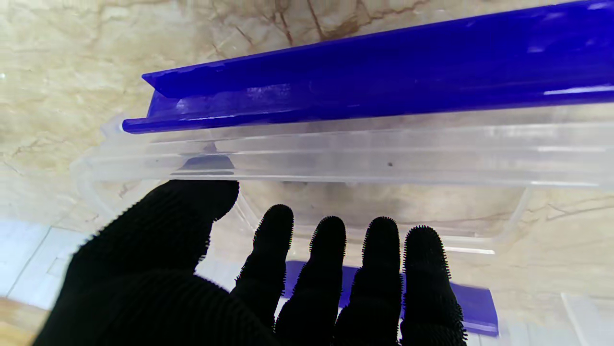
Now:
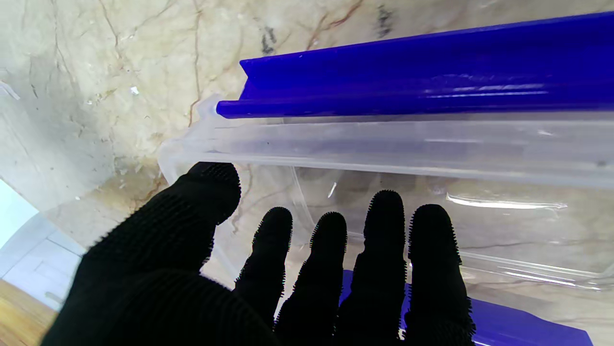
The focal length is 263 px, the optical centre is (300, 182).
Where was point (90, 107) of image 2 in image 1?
out of view
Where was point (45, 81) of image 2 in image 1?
out of view
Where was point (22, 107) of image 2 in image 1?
out of view
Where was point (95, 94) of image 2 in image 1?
out of view
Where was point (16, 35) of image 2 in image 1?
out of view
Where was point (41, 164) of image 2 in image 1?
out of view
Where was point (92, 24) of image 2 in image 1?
out of view
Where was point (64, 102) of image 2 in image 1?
out of view
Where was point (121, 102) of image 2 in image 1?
out of view
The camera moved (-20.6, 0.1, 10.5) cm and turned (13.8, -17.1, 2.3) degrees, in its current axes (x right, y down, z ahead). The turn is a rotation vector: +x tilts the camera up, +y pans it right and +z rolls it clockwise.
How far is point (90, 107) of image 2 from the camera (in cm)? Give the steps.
In image 1: out of view, so can't triangulate
Depth by eye: about 22.8 cm
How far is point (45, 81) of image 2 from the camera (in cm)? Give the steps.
In image 1: out of view, so can't triangulate
Depth by eye: about 23.0 cm
